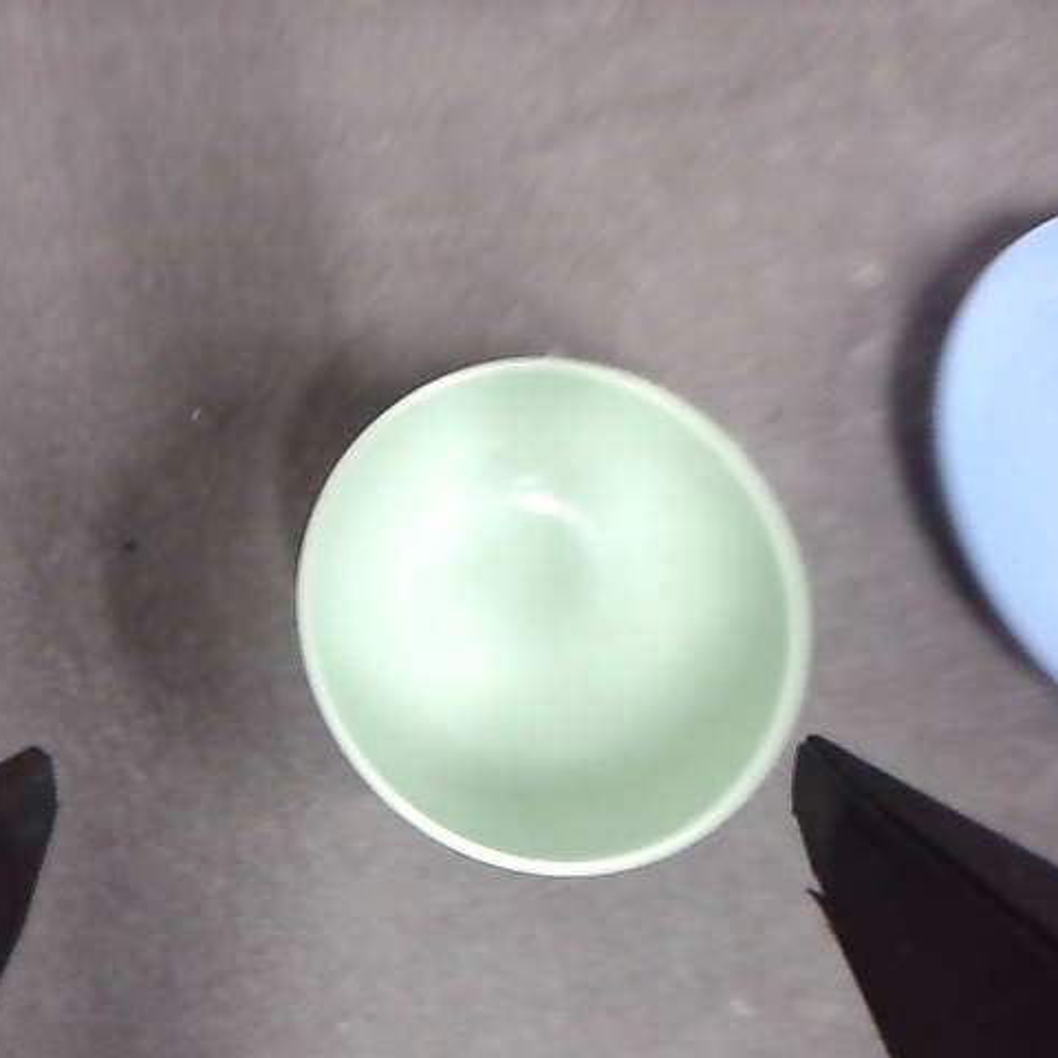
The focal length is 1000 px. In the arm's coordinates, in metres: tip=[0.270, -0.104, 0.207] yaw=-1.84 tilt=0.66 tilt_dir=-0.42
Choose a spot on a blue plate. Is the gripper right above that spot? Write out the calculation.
Blue plate: at (1054, 444)
Going straight down, the gripper lands at: (361, 808)
Gap right in the image ≈ 0.238 m
Gap up in the image ≈ 0.121 m
Image right, in the arm's axes = (cos(yaw), sin(yaw)) = (cos(-1.84), sin(-1.84)) = (-0.266, -0.964)
Image up, in the arm's axes = (-sin(yaw), cos(yaw)) = (0.964, -0.266)
Move = gap right × image right + gap up × image up = 0.238 × (-0.266, -0.964) + 0.121 × (0.964, -0.266) = (0.053, -0.262) m
Target = tip + move = (0.270, -0.104) + (0.053, -0.262) = (0.323, -0.366) m
Length of the move = √(0.053² + (-0.262)²) = 0.267 m
Lined up (within 0.02 m)? 0.267 ≥ 0.02, so no
